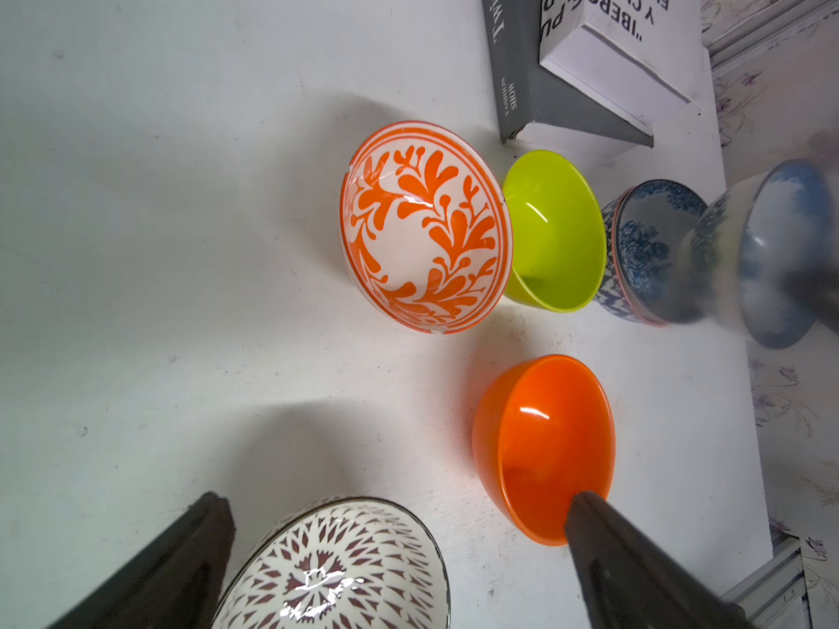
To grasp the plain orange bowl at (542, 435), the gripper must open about 4.4 in.
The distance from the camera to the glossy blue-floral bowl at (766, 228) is 10.4 in.
